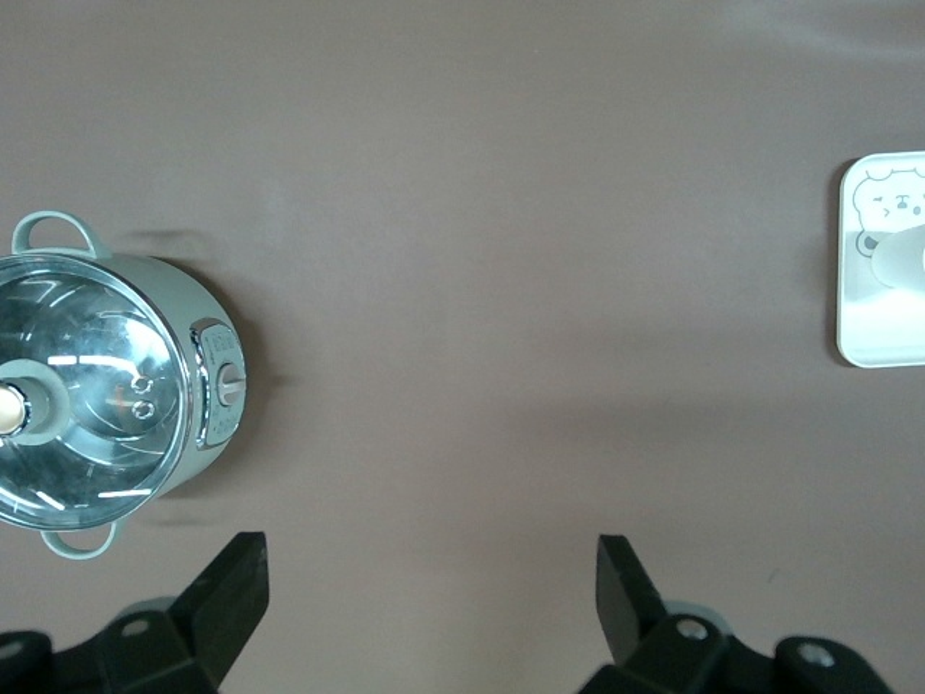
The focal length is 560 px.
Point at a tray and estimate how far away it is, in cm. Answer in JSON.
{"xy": [867, 340], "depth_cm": 59.4}
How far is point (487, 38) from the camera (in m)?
0.56
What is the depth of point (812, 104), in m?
0.57
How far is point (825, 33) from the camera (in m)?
0.56
